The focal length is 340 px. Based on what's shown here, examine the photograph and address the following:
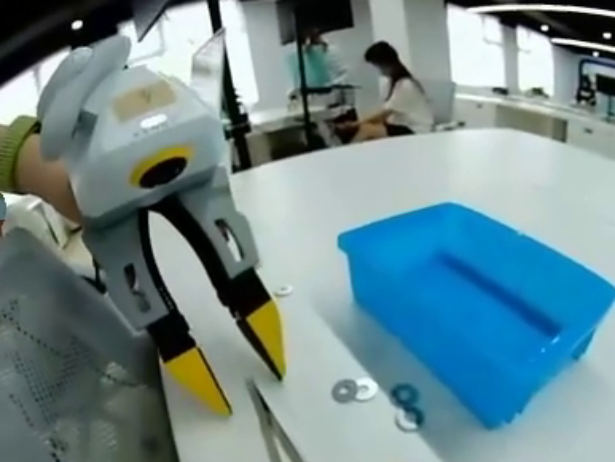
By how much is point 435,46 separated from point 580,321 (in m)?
4.459

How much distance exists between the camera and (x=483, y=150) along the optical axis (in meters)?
0.708

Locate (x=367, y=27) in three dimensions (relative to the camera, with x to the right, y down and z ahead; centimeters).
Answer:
(74.0, -302.6, 420.7)

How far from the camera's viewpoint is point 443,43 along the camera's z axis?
361.1 centimetres

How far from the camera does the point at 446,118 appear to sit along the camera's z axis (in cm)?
220.9

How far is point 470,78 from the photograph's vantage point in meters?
4.768

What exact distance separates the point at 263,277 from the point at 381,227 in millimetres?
123

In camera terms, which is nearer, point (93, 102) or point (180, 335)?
point (93, 102)

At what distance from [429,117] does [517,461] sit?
2289 millimetres

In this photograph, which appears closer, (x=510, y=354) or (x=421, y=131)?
(x=510, y=354)

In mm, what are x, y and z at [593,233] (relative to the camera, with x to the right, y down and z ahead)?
(350, -23, 310)

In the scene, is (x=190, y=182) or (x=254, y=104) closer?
(x=190, y=182)

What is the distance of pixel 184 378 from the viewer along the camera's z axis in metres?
0.164

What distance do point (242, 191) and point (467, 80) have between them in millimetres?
5548

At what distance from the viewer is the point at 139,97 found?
0.121m

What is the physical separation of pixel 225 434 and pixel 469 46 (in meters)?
6.104

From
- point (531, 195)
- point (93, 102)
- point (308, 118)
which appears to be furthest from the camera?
point (308, 118)

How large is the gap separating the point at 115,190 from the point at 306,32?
194.5cm

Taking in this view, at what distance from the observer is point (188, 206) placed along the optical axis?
0.594 ft

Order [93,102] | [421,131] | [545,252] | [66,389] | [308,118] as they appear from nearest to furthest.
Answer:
[93,102] < [66,389] < [545,252] < [308,118] < [421,131]

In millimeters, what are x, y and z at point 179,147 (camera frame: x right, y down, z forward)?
(-52, -37, 130)

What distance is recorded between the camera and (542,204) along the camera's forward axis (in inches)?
15.56

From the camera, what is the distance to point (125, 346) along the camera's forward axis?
9.22 inches
